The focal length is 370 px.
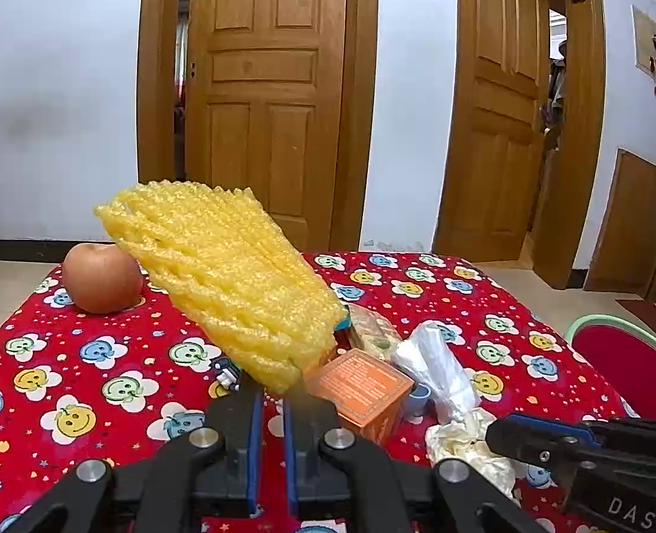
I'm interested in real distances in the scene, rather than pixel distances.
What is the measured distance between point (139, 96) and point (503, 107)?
1.829m

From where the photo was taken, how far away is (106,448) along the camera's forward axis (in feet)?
0.527

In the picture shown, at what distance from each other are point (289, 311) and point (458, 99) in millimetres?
1626

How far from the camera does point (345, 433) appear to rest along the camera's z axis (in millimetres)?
79

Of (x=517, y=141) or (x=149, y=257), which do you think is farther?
(x=517, y=141)

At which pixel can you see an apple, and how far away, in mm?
(103,277), 271 mm

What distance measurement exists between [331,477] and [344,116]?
1.614 m

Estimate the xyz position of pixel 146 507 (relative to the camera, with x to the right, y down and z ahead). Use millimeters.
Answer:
(-31, 44, 50)

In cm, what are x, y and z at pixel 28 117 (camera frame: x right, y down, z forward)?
(-136.4, -72.0, 118.2)

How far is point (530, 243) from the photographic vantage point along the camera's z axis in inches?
90.13

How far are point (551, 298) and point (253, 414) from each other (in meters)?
2.116

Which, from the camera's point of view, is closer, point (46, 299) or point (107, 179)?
point (46, 299)

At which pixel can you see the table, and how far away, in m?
[42, 384], 0.187 m

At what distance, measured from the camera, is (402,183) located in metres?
1.554

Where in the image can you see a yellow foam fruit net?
(222, 282)

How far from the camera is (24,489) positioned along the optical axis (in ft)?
0.380

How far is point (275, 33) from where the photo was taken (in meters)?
1.475

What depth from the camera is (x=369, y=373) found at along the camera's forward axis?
193 millimetres

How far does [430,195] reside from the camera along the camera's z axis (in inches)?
62.55
